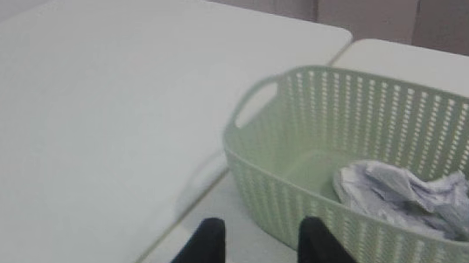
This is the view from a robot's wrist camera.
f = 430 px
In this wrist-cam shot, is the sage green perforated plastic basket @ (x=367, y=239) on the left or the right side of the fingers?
right
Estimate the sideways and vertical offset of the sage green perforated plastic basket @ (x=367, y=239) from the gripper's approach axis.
right 6.9 cm / down 8.7 cm
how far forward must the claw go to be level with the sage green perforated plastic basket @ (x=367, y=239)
13.2 cm
